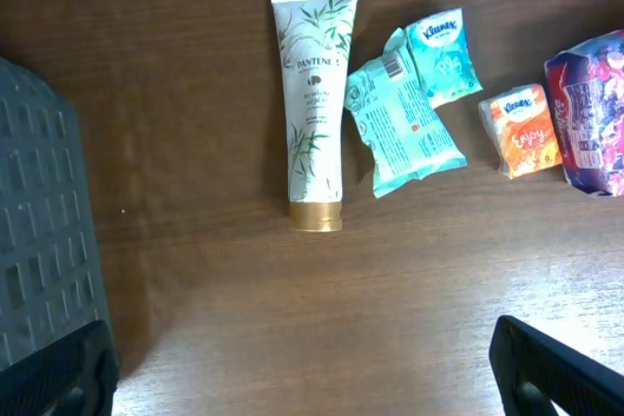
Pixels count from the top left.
aligned with the Pantene tube within 5 cm? Return a boolean.
False
Does the orange pack appear on the left or right relative to the tool tip?
right
By how much, and which way, is the grey basket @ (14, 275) off to the side of the gripper? (in centimetres) Leave out the unit. Positive means right.
-18.6
What is the current distance between the fingertips and the teal wipes packet @ (405, 137)? (in centimetres) Leave out the unit.
26.5
The orange pack — how far ahead of the fingertips along the approach axis? (in centimetres) Leave out the unit.
26.8
